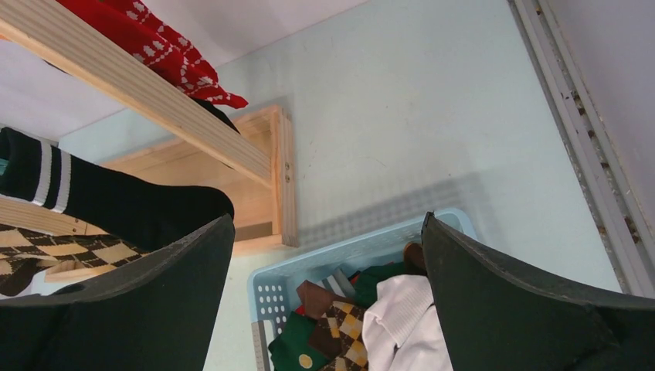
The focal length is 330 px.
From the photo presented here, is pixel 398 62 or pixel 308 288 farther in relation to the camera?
pixel 398 62

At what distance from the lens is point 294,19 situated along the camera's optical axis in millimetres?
637

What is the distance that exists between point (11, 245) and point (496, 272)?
0.459 metres

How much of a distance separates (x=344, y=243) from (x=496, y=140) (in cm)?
25.4

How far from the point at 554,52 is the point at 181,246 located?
56.0 centimetres

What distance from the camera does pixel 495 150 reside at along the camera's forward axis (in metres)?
0.454

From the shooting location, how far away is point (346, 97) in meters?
0.574

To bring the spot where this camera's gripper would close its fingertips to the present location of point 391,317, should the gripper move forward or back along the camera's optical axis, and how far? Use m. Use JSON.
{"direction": "forward", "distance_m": 0.216}

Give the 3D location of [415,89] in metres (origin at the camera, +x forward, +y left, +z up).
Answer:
(0.527, -0.135, 0.153)

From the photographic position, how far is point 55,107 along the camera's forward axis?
78.7 centimetres

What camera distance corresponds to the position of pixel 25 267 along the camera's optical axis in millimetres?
415

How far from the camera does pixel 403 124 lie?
51.8 centimetres

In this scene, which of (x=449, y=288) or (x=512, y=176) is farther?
(x=512, y=176)

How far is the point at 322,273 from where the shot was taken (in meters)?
0.496

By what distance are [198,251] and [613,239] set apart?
1.530 ft

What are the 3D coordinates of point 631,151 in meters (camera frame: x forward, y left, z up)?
(0.395, -0.361, 0.041)

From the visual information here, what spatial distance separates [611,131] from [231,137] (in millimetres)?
492

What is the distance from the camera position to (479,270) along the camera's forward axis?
0.093 m

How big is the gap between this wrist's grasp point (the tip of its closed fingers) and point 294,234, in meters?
0.384

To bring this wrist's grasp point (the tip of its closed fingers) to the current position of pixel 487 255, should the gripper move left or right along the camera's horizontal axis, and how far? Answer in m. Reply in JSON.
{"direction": "right", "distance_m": 0.048}

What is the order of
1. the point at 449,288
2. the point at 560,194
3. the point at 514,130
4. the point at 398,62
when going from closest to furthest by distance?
1. the point at 449,288
2. the point at 560,194
3. the point at 514,130
4. the point at 398,62

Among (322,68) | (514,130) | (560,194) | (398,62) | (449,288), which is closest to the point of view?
(449,288)

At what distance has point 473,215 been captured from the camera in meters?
0.442

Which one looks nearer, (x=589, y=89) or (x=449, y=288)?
(x=449, y=288)

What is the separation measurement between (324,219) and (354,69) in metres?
0.267

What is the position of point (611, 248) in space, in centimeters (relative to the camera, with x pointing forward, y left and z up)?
(38.1, -32.6, -7.3)

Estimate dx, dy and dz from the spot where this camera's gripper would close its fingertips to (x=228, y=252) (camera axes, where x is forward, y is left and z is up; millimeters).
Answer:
(-7, 42, -12)
